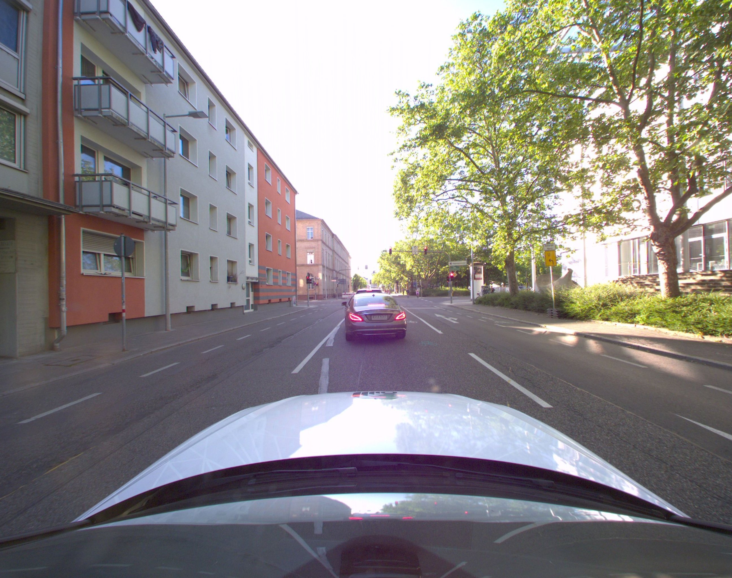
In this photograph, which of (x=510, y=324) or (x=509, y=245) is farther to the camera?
(x=509, y=245)

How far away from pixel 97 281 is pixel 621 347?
1509cm

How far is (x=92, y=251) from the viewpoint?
28.2 feet

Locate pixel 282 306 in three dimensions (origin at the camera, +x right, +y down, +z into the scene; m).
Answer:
(-8.27, 1.78, 25.59)

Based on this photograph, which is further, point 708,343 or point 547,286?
point 547,286

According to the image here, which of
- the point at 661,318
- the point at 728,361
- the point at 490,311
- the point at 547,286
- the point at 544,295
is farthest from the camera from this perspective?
the point at 490,311

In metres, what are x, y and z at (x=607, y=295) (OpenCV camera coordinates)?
(9.52, 0.32, 11.03)

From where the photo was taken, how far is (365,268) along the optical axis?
50.0 m

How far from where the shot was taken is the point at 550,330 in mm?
9888

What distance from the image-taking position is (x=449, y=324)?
470 inches

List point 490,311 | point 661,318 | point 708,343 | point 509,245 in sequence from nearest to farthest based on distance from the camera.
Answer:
point 708,343 → point 661,318 → point 490,311 → point 509,245

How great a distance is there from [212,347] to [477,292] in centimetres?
2706

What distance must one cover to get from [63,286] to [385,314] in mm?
8748

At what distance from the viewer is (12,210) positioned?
656cm

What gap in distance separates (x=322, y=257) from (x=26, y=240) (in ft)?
131

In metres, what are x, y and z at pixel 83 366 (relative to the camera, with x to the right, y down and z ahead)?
(-6.57, 1.78, 6.25)

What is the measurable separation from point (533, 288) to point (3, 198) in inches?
789

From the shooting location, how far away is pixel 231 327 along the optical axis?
12.3 metres

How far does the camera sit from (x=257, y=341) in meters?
9.08

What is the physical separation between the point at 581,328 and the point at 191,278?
16631mm

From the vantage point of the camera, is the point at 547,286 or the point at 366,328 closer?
the point at 366,328

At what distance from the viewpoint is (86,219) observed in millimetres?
8155

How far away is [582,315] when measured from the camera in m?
11.4
